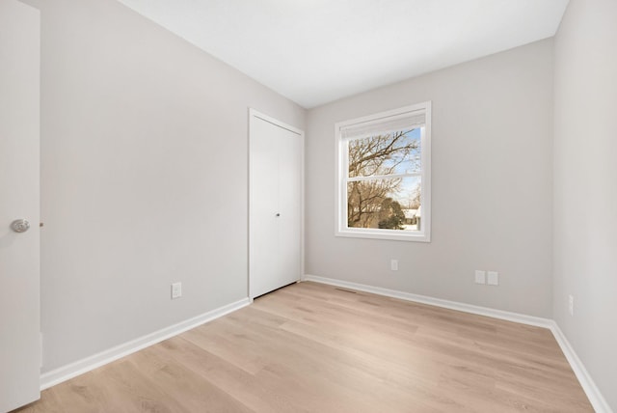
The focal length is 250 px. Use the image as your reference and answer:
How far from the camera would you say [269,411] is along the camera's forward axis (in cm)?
129

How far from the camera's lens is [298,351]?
1836mm

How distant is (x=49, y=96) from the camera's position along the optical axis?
4.88 ft

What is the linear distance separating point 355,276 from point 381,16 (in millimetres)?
2726

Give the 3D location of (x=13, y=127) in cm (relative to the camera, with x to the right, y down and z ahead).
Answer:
(-150, -40, 127)

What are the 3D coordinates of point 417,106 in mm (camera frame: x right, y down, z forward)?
(1228, -1120, 2812)

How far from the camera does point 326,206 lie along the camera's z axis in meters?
3.55

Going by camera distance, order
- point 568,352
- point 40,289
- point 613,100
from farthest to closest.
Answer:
point 568,352 > point 40,289 > point 613,100

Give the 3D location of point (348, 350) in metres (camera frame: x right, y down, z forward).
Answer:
(0.29, 1.06, 1.85)

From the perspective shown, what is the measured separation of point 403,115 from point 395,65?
0.56 m

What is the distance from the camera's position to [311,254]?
369 centimetres

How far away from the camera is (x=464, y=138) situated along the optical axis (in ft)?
8.36

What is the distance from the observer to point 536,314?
87.6 inches

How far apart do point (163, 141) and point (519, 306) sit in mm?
3439

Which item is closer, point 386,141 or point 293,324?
point 293,324

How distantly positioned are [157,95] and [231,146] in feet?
2.55

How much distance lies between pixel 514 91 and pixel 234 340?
10.8 ft

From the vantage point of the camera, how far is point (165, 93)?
6.79 ft

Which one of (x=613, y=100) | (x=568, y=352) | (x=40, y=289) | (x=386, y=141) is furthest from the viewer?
(x=386, y=141)

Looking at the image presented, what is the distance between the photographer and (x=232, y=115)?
263 centimetres

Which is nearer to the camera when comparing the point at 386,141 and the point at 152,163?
the point at 152,163

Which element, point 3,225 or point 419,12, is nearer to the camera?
point 3,225

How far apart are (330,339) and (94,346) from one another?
163 centimetres
